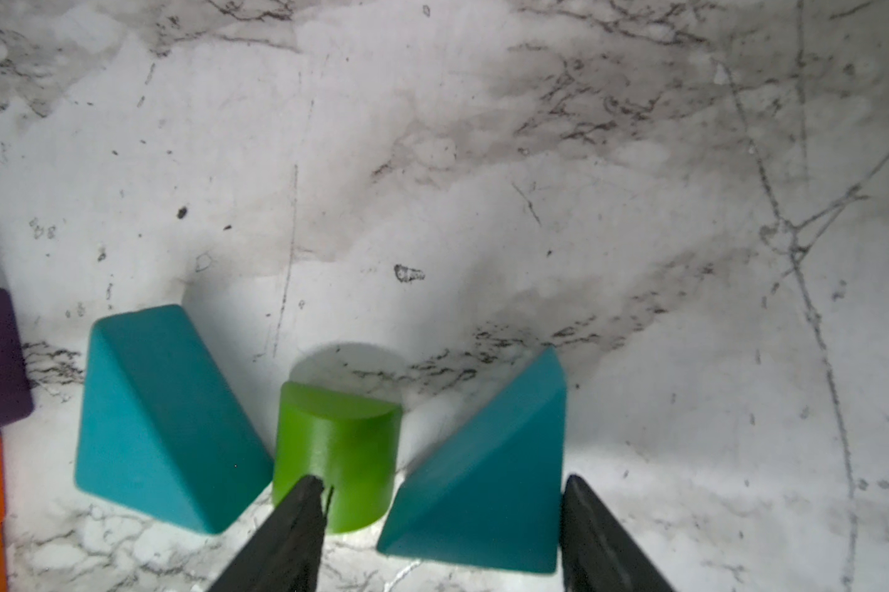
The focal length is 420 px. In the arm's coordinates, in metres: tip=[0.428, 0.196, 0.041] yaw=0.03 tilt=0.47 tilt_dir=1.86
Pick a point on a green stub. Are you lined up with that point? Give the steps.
Green stub: pixel (338, 432)
Where the gripper would land: (448, 510)
Error right in the picture ~ -0.030 m
Error up in the picture ~ 0.012 m
Picture right, in the arm's axes = (cos(yaw), sin(yaw)) = (cos(0.03), sin(0.03)) = (1.000, 0.030)
Picture up, in the arm's axes = (-sin(yaw), cos(yaw)) = (-0.030, 1.000)
Move = error right * picture right + error up * picture up = -0.030 * (1.000, 0.030) + 0.012 * (-0.030, 1.000) = (-0.030, 0.011) m
Goal = tip + move = (0.428, 0.196) + (-0.030, 0.011) = (0.398, 0.207) m
Length of the move = sqrt((-0.030)**2 + 0.011**2) = 0.032 m
Lined up (within 0.02 m)? 0.032 >= 0.02, so no
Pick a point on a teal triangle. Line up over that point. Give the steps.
Teal triangle: pixel (171, 453)
Where the gripper would land: (448, 510)
Error right in the picture ~ -0.068 m
Error up in the picture ~ 0.008 m
Picture right, in the arm's axes = (cos(yaw), sin(yaw)) = (cos(0.03), sin(0.03)) = (1.000, 0.030)
Picture up, in the arm's axes = (-sin(yaw), cos(yaw)) = (-0.030, 1.000)
Move = error right * picture right + error up * picture up = -0.068 * (1.000, 0.030) + 0.008 * (-0.030, 1.000) = (-0.068, 0.006) m
Goal = tip + move = (0.428, 0.196) + (-0.068, 0.006) = (0.360, 0.202) m
Length of the move = sqrt((-0.068)**2 + 0.006**2) = 0.068 m
Lined up before moving (within 0.02 m)? 0.068 >= 0.02, so no
